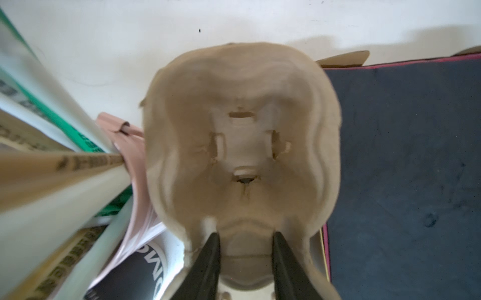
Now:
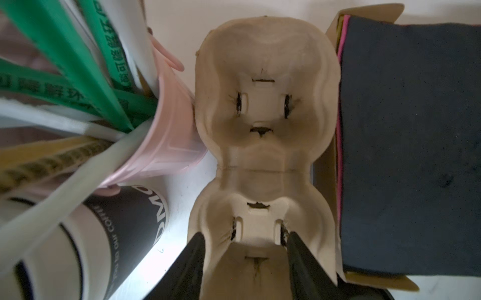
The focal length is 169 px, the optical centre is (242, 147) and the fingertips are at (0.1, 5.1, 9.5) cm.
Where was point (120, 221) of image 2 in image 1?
[113, 297]
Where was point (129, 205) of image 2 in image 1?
[124, 275]
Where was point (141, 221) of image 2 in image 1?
[136, 287]
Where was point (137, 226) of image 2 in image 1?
[132, 294]
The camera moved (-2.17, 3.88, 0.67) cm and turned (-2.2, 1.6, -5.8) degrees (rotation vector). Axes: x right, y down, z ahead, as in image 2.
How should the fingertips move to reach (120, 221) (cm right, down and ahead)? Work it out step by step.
Match in image 1: (113, 297)
Lens distortion: small
With the camera's turn undone = (113, 297) rotated by (2.2, -1.6, 5.8) degrees = (95, 275)
Disparity in y = 275 - 221 = 54 px
Pixels from centre = 275 - 147 = 128 px
Depth = (focal length * move down - pixels from centre * move ahead) / disparity = (169 * 3.88 - 128 * 0.67) / 54 = (655.72 - 85.76) / 54 = 569.96 / 54 = 10.6 cm
Right of the camera ~ -7.7 cm
Down from the camera ~ 4.3 cm
From the fingertips = (right, down, depth) - fingertips = (-7.7, 4.3, 10.6) - (0.1, 5.1, 9.5) = (-7.8, -0.8, 1.1) cm
Would the fingertips close on that exact spot? no
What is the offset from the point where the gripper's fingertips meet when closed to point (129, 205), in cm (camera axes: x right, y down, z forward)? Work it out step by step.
Match in image 1: (124, 275)
Lens distortion: small, but non-square pixels can throw off triangulation
Depth ~ 12.9 cm
Right of the camera ~ -8.6 cm
Down from the camera ~ 4.1 cm
From the fingertips = (right, down, depth) - fingertips = (-8.6, 4.1, 12.9) - (0.1, 5.1, 9.5) = (-8.7, -1.0, 3.4) cm
Would the fingertips close on that exact spot? no
